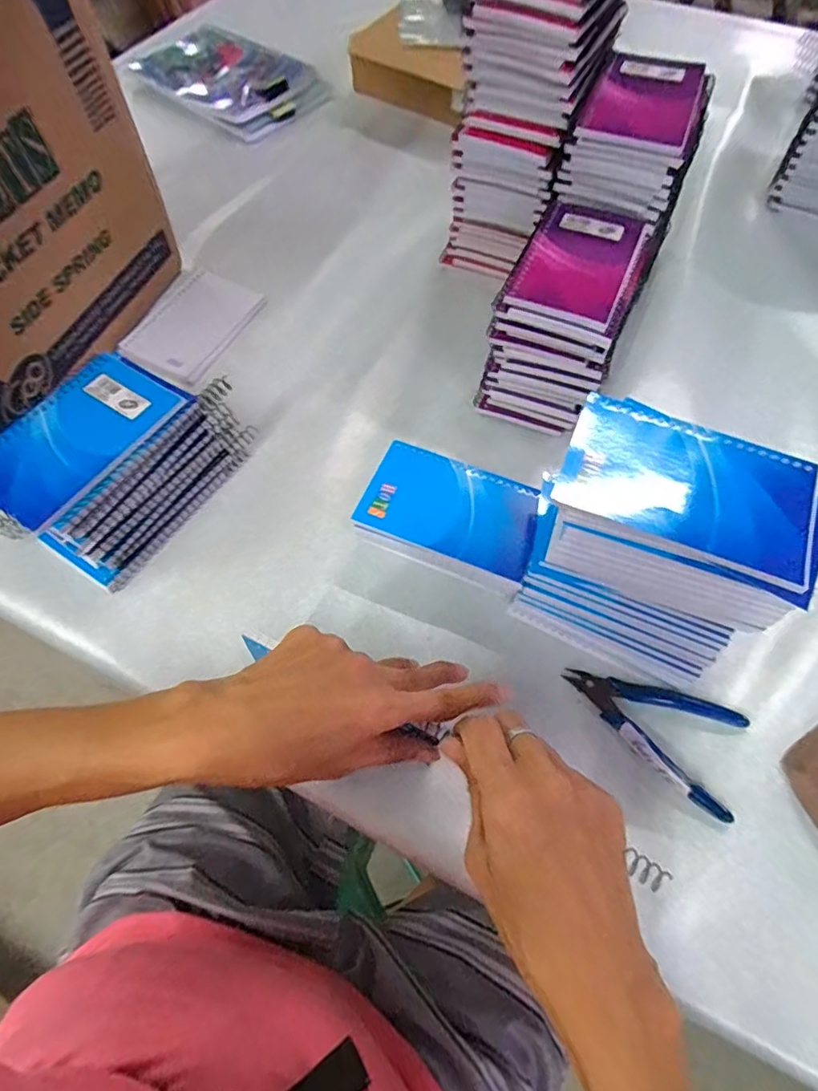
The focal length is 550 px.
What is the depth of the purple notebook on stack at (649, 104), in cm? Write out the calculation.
Endpoints: (593, 88), (698, 112)
Physical size ≈ 8.6 cm
Size in the image = √((698 - 593)² + (112 - 88)²) = 108 px
Depth = focal length × physical size / size in the image = 550 × 8.6 / 108 = 43.8 cm
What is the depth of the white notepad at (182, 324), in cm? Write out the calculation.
Endpoints: (229, 280), (152, 374)
Physical size ≈ 12.2 cm
Size in the image = √((229 - 152)² + (374 - 280)²) = 122 px
Depth = focal length × physical size / size in the image = 550 × 12.2 / 122 = 55.0 cm
